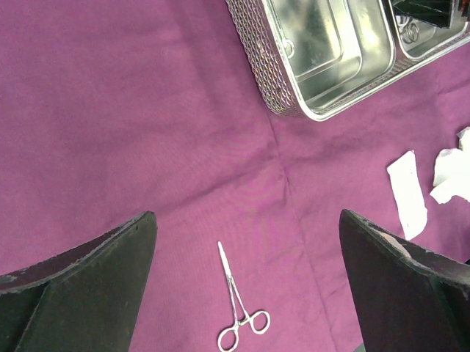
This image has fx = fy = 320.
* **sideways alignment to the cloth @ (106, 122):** 121 mm to the left.
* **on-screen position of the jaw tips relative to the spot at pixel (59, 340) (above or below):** Above.
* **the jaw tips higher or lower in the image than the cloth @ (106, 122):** Lower.
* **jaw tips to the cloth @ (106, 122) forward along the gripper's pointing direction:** 129 mm.
